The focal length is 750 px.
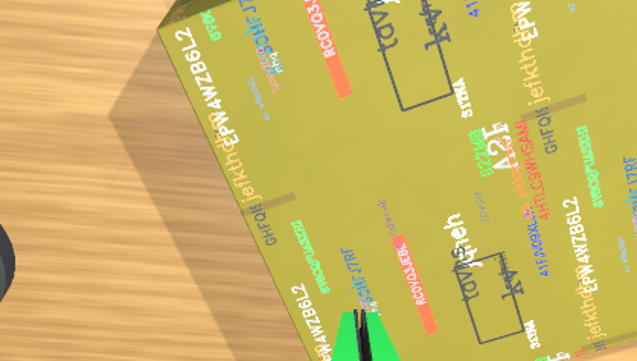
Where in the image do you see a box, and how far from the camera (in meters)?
(497,113), 0.345 meters

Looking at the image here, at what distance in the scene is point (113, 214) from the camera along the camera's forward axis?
0.436 m

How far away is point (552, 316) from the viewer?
39.4 cm

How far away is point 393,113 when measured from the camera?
1.127 feet

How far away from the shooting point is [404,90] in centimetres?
33.9

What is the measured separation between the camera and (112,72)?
0.400 metres

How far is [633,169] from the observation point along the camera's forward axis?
358 mm

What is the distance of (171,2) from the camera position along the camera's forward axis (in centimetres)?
38.5

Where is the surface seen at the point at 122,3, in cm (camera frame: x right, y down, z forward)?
(-10.0, -9.0, 38.5)

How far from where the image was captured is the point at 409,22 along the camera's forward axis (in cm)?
32.6

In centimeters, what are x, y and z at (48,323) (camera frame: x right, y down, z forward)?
(-17.0, 9.0, 46.8)
